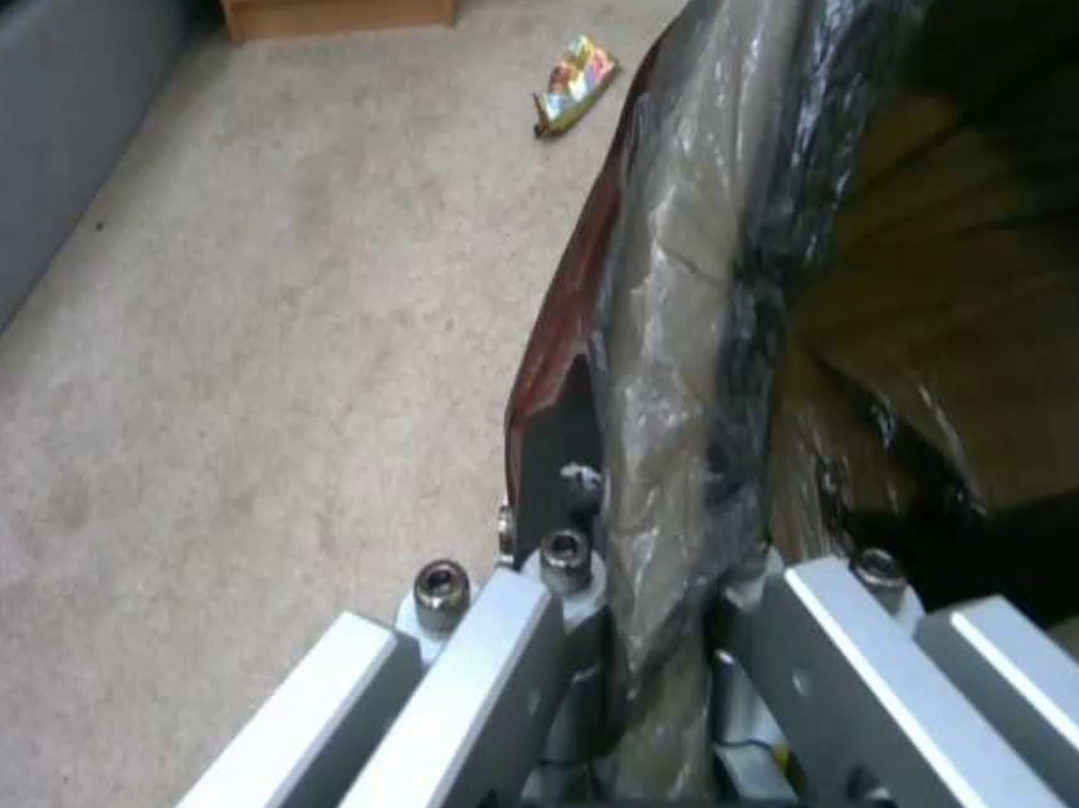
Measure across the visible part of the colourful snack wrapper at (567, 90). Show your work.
True size ~ 6.7 cm
Opposite edges: (550, 78), (590, 106)
Apparent size = sqrt((590 - 550)**2 + (106 - 78)**2) = 49 px
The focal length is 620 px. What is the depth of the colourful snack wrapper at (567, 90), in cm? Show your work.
Depth = focal length * true size / apparent size = 620 * 6.7 / 49 = 84.8 cm
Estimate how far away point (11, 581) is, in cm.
50.4
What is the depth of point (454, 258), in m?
0.704
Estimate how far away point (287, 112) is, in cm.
93.4
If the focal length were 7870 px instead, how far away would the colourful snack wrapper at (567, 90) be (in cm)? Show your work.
Depth = focal length * true size / apparent size = 7870 * 6.7 / 49 = 1076.1 cm
